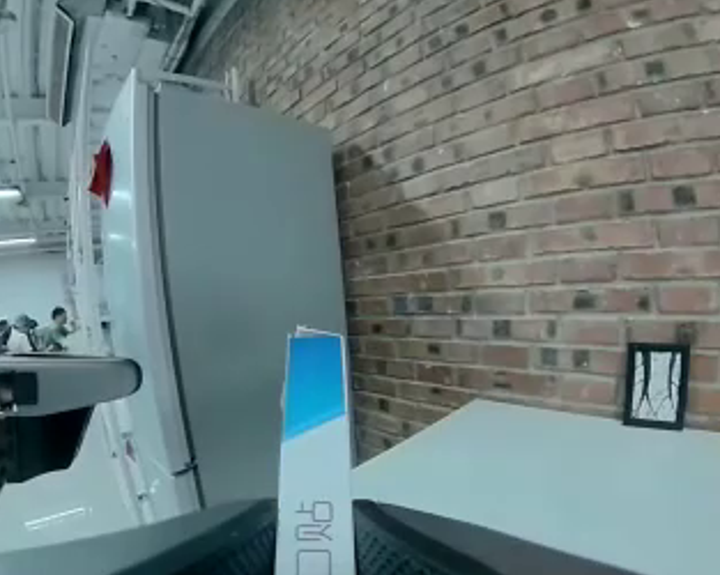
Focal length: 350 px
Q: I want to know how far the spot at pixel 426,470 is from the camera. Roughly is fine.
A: 48cm
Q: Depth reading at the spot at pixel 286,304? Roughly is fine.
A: 83cm
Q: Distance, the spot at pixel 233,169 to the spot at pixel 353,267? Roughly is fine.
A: 45cm
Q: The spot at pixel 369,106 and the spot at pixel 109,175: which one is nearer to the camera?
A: the spot at pixel 109,175
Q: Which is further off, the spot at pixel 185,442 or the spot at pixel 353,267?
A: the spot at pixel 353,267
